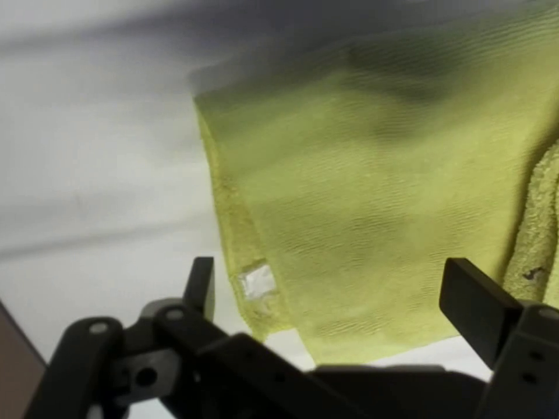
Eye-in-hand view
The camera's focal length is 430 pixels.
Input: I want to know how far point (443,233) is from the camera. Report lengths in mm. Number only.
Output: 223
Input: So how far away from us is point (437,262) in this picture? Report lengths in mm. Number only.
Output: 231
Input: Quick one: depth of point (326,205)? Report lengths in mm. Number only.
Output: 204
